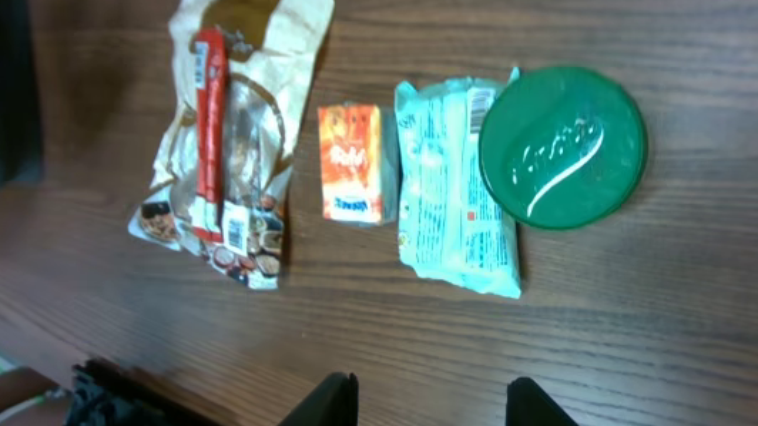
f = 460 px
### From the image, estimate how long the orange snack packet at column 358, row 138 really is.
7.6cm.

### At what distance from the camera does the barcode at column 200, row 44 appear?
33.7cm.

